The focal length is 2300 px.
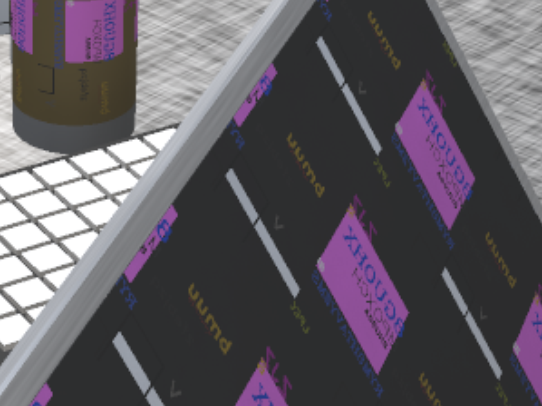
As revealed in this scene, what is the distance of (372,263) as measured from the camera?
73.7cm

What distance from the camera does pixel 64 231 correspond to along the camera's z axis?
95.7 cm

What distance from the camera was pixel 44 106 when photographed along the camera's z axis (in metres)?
1.034

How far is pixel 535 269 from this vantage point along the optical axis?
0.847 m

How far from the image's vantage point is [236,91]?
696 millimetres
